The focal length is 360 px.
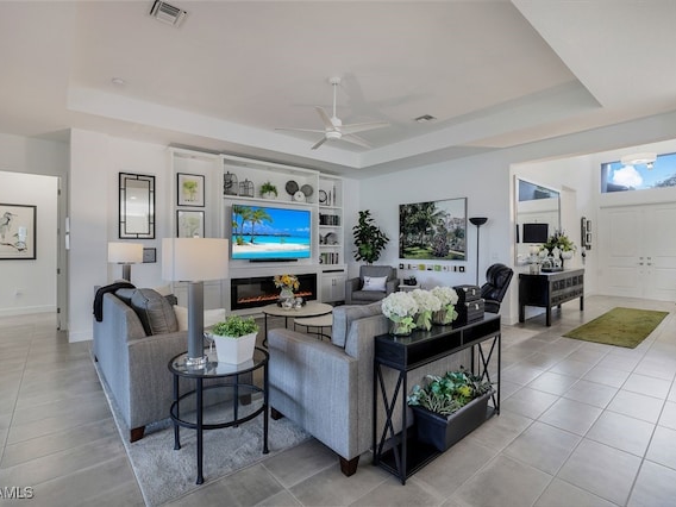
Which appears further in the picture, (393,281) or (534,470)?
(393,281)

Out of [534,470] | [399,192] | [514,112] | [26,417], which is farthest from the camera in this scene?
[399,192]

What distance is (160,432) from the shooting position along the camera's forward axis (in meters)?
2.42

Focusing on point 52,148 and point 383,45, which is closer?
point 383,45

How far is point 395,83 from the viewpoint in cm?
391

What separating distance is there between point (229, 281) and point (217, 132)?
2.31 m

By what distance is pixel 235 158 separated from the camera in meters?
5.70

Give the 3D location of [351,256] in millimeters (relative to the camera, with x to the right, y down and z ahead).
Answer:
(301, 65, 7928)

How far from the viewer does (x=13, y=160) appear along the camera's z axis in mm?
4728

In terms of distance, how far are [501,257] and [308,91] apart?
12.7 feet

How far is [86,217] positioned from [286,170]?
3.27 metres

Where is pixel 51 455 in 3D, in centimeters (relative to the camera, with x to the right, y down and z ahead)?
(-174, 123, 215)

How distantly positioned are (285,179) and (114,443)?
17.4 feet

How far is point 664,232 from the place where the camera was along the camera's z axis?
27.5ft

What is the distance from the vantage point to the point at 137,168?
5.16m

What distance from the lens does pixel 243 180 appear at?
6.27 m

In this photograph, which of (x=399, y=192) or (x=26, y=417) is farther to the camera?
(x=399, y=192)

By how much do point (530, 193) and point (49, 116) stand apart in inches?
278

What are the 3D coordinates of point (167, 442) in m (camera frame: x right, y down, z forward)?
(-1.10, 1.21, 2.29)

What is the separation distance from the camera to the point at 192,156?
5533 mm

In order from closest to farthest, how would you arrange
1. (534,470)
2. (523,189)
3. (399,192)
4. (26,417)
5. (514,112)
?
(534,470), (26,417), (514,112), (523,189), (399,192)

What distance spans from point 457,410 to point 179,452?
5.72 feet

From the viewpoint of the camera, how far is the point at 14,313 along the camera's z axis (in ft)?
21.0
